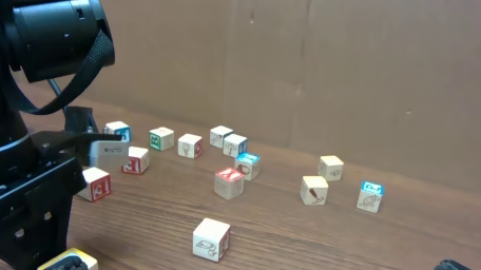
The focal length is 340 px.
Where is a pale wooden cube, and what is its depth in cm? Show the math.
Pixel: (213, 231)
Edges: (205, 257), (216, 221)
Size in the image = sqrt((216 - 205)**2 + (257 - 221)**2) = 38 px
Actual size ~ 3.9 cm
Distance from the camera = focal length * actual size / size in the image = 340 * 3.9 / 38 = 34.9 cm
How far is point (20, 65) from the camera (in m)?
0.215
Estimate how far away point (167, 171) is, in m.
0.526
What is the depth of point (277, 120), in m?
0.649
